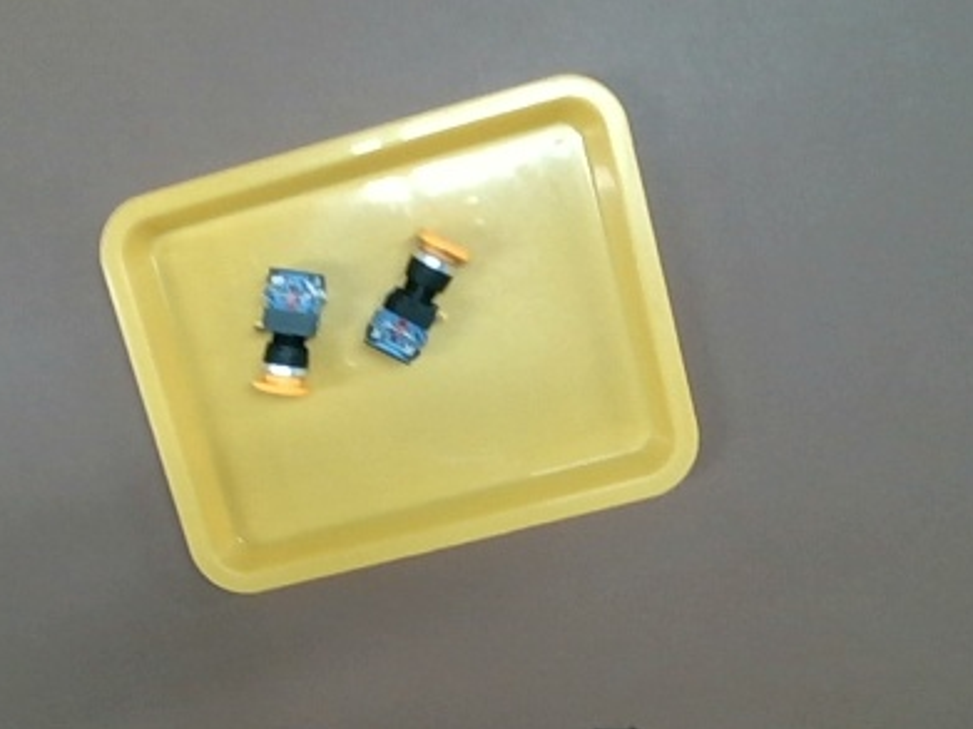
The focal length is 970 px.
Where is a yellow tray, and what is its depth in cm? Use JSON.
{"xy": [543, 409], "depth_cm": 62.8}
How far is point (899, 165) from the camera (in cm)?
58.4
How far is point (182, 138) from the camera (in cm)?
61.6
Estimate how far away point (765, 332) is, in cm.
60.6
